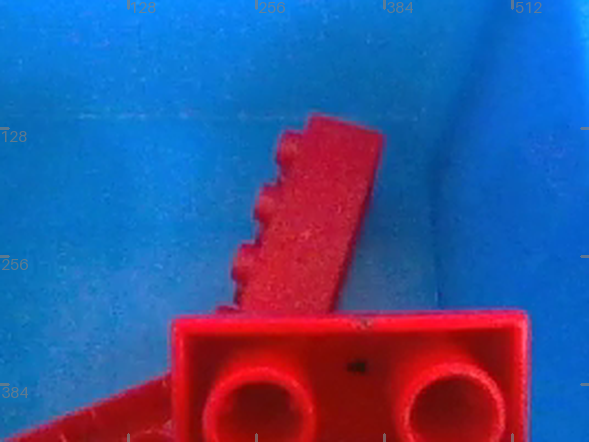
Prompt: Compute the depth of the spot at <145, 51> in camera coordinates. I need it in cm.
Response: Approximately 21 centimeters.

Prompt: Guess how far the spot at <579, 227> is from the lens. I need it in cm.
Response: Approximately 13 centimeters.

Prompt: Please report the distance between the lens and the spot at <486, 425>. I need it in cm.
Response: Approximately 7 centimeters.

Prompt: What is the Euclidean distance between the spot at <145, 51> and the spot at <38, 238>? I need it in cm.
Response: Approximately 6 centimeters.

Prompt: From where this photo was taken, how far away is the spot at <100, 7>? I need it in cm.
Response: Approximately 20 centimeters.

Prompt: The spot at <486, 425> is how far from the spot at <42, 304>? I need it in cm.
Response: Approximately 17 centimeters.

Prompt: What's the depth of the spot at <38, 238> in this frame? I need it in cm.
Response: Approximately 23 centimeters.

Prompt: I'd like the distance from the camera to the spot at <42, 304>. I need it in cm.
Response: Approximately 22 centimeters.

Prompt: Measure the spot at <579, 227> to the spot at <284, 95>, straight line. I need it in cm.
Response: Approximately 11 centimeters.

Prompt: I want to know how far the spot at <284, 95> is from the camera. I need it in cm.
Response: Approximately 23 centimeters.

